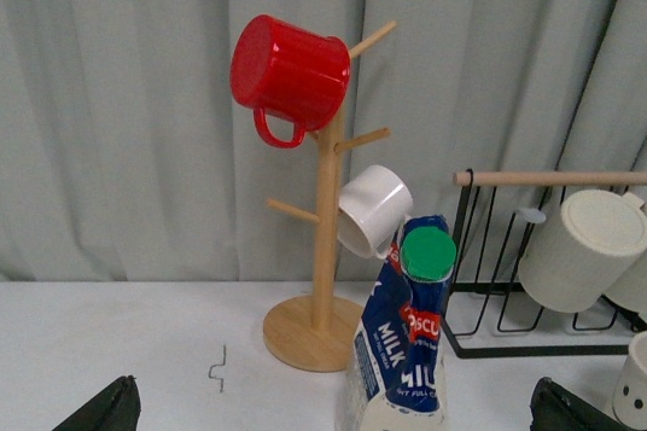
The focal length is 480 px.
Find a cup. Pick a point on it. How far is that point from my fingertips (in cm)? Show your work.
Where the fingertips would meet: at (324, 381), depth ≈ 10.2 cm
Cup: at (289, 74), depth ≈ 34.1 cm
Forward = object depth − fingertip depth = 34.1 − 10.2 = 23.9 cm
Right of the fingertips ≈ -0.4 cm
Down from the fingertips ≈ -16.8 cm
Distance = √(forward² + right² + down²) = √(23.9² + (-0.4)² + (-16.8)²) = 29.2 cm
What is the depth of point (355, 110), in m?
0.48
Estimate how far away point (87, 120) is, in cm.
49.5
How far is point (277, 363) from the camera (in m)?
0.49
